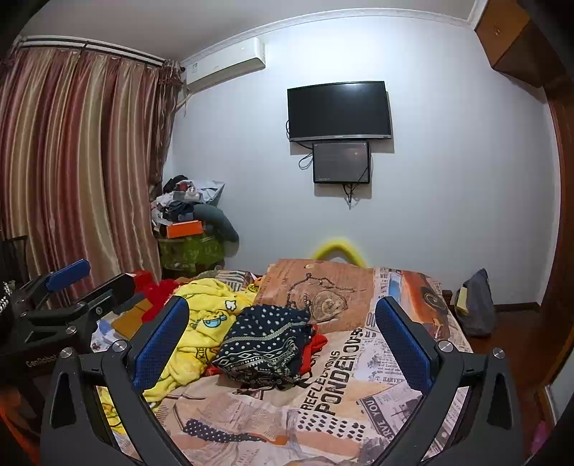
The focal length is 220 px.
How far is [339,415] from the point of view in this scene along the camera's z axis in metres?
0.30

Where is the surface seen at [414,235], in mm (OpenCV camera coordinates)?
(909, -13, 1319)

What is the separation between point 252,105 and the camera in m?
1.53

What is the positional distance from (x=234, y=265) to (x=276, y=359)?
5.120ft

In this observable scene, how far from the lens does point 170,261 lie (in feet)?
5.13

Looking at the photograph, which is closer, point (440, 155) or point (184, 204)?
point (440, 155)

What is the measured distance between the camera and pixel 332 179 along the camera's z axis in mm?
1384

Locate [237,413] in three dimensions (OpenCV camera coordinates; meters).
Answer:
(-0.086, 0.346, 0.326)

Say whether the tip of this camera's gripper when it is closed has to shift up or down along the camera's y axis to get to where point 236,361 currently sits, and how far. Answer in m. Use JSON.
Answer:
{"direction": "down", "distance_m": 0.229}

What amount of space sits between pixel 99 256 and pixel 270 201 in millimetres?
1364

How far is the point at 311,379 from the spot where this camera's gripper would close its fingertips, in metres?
0.40

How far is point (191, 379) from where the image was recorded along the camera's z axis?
0.41 meters

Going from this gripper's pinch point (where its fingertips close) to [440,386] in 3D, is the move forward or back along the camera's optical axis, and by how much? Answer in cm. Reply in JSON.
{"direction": "back", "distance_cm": 8.7}

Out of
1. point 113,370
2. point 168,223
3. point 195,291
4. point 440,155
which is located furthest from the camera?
point 168,223

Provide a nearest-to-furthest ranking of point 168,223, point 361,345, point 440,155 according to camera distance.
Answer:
point 361,345 → point 440,155 → point 168,223

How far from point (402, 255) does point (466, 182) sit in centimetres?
72.0

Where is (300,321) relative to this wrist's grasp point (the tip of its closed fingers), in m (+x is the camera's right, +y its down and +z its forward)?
(0.050, 0.183, 0.422)

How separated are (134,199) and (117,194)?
0.16 metres

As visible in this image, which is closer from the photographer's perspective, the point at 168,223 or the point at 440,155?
the point at 440,155

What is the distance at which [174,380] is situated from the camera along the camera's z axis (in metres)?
0.41

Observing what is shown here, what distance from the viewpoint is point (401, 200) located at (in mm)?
1303

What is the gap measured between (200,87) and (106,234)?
5.047ft

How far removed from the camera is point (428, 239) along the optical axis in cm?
128.1

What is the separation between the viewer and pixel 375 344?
465 millimetres

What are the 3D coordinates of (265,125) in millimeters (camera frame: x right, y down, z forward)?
(-119, -856, 1535)

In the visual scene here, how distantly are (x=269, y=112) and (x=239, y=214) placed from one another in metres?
0.86

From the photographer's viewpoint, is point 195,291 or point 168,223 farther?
point 168,223
